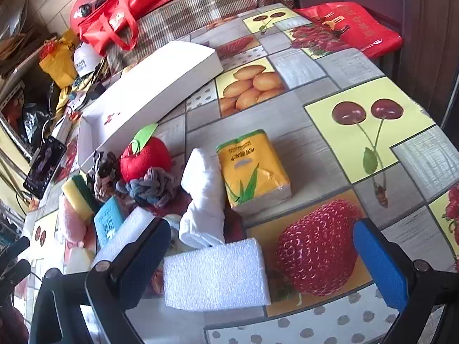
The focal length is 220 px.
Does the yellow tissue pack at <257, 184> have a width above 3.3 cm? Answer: yes
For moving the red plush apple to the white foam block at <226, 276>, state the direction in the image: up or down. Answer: down
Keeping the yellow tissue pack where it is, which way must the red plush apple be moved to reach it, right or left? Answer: right
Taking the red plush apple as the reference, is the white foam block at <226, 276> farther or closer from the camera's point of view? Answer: closer
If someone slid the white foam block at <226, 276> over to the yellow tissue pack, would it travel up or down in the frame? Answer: up
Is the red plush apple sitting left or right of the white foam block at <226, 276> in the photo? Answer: left
